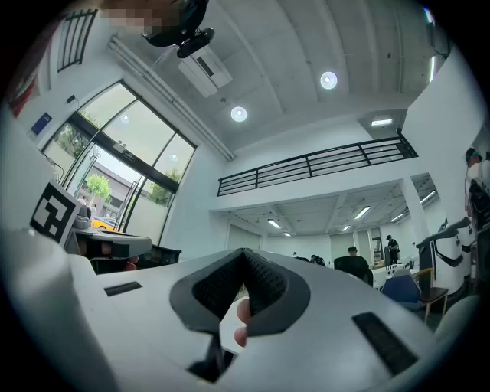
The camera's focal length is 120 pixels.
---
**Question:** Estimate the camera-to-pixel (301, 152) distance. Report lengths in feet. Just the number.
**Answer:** 10.0

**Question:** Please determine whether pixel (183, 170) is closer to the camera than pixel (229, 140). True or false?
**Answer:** True.

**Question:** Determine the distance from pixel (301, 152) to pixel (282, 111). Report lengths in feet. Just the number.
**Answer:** 6.2

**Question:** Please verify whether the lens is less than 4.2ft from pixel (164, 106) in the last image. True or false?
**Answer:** False.

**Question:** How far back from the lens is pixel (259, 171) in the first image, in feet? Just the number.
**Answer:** 11.3

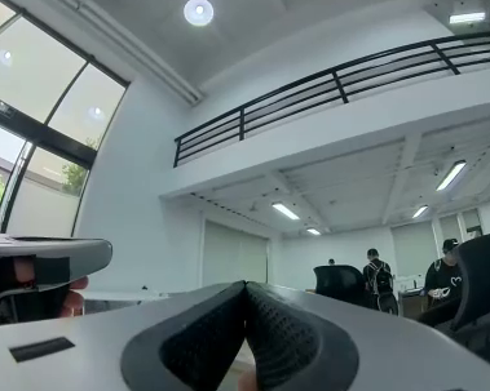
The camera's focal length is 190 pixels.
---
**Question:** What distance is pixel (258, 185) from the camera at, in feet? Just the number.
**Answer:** 10.6

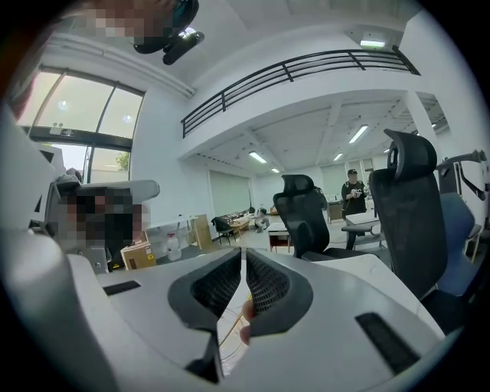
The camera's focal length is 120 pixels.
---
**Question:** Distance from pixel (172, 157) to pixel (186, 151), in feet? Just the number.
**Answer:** 1.4

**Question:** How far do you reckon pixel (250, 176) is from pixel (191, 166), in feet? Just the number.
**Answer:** 10.9

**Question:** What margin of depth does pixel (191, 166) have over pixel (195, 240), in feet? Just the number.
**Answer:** 1.6

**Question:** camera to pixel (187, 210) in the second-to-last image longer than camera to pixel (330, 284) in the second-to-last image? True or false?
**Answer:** True.

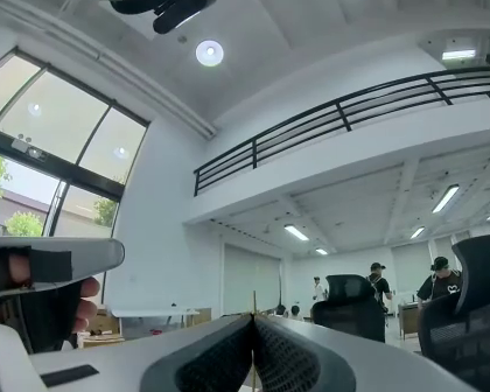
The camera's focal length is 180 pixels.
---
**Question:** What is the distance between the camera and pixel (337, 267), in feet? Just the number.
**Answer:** 17.5

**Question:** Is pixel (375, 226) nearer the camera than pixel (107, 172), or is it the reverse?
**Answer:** pixel (107, 172)

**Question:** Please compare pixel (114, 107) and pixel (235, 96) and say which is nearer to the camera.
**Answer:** pixel (114, 107)

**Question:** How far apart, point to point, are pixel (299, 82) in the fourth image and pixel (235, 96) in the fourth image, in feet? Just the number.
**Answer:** 4.8

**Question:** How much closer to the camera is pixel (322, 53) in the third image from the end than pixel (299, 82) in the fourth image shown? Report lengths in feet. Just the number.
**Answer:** 2.2

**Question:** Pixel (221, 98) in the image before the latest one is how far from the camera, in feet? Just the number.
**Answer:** 7.1

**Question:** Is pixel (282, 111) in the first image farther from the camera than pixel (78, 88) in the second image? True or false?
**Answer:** True.

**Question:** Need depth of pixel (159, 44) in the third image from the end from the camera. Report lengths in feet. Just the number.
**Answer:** 10.9

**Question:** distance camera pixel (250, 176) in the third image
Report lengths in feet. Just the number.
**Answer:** 19.3

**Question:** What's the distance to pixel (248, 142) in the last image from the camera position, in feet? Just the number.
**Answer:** 10.3

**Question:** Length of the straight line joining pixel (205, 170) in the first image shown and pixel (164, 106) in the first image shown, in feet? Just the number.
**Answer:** 7.9

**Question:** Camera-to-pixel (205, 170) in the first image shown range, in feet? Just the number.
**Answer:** 12.2

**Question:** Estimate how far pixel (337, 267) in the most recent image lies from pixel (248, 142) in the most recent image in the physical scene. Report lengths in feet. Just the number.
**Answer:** 16.9

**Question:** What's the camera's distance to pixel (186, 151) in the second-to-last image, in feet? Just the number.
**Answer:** 8.3

